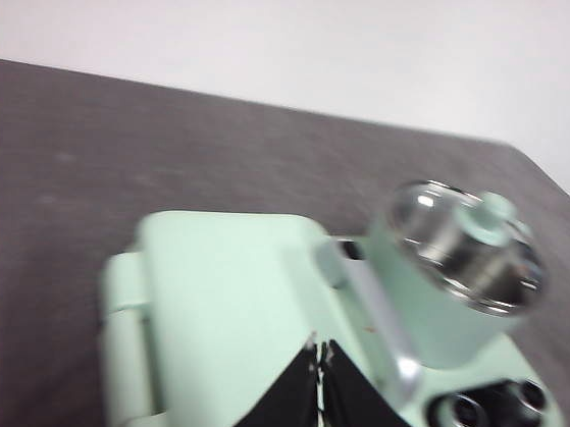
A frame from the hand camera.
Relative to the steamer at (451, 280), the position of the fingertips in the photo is lower.
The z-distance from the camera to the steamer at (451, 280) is 13.9 inches.
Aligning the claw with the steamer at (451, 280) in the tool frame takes 3.9 inches right and 3.1 inches down.
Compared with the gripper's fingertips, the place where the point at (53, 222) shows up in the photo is higher.
